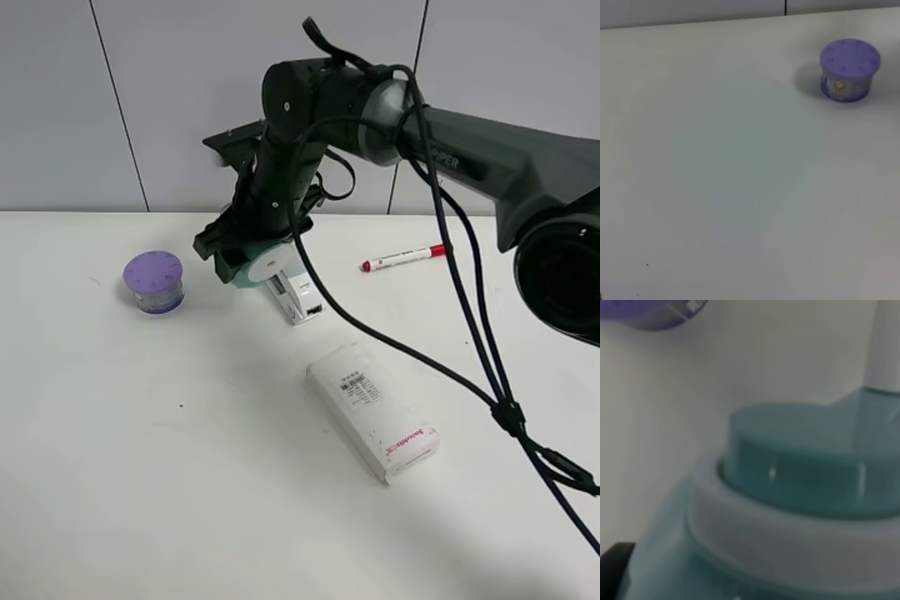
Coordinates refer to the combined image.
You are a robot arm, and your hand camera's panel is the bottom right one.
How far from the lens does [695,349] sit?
0.224m

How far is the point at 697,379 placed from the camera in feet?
0.736

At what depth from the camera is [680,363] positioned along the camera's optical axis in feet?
0.739

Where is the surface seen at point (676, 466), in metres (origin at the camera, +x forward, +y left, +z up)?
(0.226, 0.035, -0.008)

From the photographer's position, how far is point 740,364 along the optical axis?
0.725ft

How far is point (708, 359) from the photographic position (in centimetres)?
22.3

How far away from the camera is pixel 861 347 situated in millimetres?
213

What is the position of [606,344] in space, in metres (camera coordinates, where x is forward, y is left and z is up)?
(0.231, 0.069, 0.050)

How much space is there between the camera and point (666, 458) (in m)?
0.227

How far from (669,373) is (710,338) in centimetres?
2.6

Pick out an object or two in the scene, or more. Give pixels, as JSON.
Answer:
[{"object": "sharpener", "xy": [815, 529]}]

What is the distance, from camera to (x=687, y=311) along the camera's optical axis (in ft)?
0.683

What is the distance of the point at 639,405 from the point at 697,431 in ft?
0.101

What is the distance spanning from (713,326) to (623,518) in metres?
0.101
